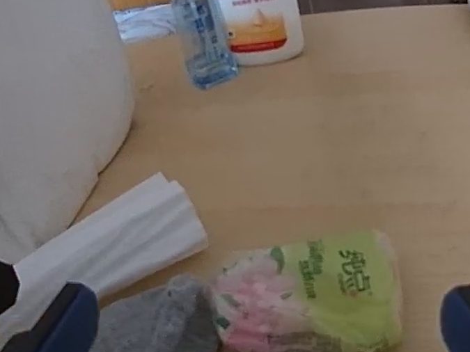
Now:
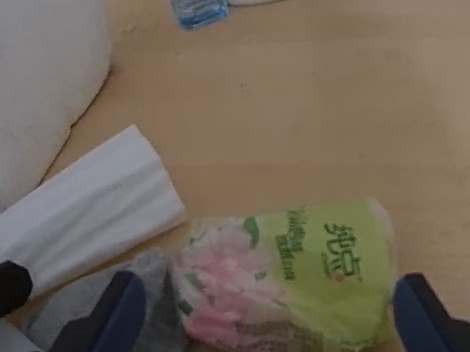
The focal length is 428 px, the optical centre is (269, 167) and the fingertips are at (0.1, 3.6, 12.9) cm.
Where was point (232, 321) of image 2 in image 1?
[264, 333]
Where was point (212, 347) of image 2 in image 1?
out of view
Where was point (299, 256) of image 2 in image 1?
[318, 277]
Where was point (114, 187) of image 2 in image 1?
[143, 217]
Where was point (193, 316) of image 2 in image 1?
[231, 329]
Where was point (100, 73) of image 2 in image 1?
[124, 127]
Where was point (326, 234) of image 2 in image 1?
[340, 258]
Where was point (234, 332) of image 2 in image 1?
[265, 343]
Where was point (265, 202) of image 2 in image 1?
[282, 236]
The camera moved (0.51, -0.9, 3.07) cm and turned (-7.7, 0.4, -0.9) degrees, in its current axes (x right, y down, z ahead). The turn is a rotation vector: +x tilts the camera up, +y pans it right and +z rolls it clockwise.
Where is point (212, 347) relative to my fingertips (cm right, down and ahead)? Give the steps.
Match in image 1: out of view, so can't triangulate
Estimated depth ≈ 13.8 cm
Right of the camera ≈ -1.9 cm
Down from the camera ≈ 6.3 cm
From the fingertips = (right, down, depth) − fingertips = (-1.9, 6.3, 13.8) − (0.1, 3.6, 12.9) = (-2.0, 2.7, 0.9) cm
Between the fingers? no
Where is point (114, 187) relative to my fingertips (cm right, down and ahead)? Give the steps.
Match in image 1: (143, 217)
Lens distortion: too large to triangulate
Estimated depth ≈ 16.4 cm
Right of the camera ≈ -6.2 cm
Down from the camera ≈ 0.8 cm
From the fingertips = (right, down, depth) − fingertips = (-6.2, 0.8, 16.4) − (0.1, 3.6, 12.9) = (-6.3, -2.8, 3.5) cm
Between the fingers? no
